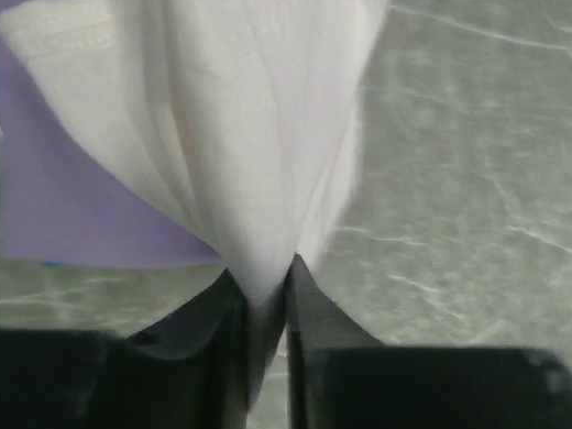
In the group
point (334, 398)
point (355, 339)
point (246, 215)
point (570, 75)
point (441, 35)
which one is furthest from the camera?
point (570, 75)

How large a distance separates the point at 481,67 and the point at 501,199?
16.3 centimetres

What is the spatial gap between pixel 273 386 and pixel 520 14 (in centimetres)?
48.1

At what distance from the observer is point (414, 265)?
498mm

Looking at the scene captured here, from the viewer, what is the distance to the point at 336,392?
0.104 ft

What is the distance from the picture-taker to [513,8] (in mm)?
444

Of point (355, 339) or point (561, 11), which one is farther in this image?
point (561, 11)

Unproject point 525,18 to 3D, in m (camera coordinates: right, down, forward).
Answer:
(0.257, -0.211, 0.453)

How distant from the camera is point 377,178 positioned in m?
0.444

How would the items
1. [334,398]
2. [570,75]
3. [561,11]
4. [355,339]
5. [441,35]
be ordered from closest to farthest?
[334,398] < [355,339] < [441,35] < [561,11] < [570,75]

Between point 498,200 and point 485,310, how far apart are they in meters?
0.154

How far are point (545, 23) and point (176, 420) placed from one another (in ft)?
1.840

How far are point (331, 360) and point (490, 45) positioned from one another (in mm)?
502

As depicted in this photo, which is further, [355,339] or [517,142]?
[517,142]

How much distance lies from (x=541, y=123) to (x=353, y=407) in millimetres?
577

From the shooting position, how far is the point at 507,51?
0.457 m

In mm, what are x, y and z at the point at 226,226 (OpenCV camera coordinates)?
(-17, 3, 123)

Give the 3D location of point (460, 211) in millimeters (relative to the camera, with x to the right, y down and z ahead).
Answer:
(204, -3, 500)

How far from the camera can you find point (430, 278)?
0.514 meters

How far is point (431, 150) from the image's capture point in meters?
0.459

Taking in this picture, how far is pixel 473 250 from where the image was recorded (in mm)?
527

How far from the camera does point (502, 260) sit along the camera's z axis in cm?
55.1

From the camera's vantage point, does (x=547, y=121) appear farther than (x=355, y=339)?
Yes
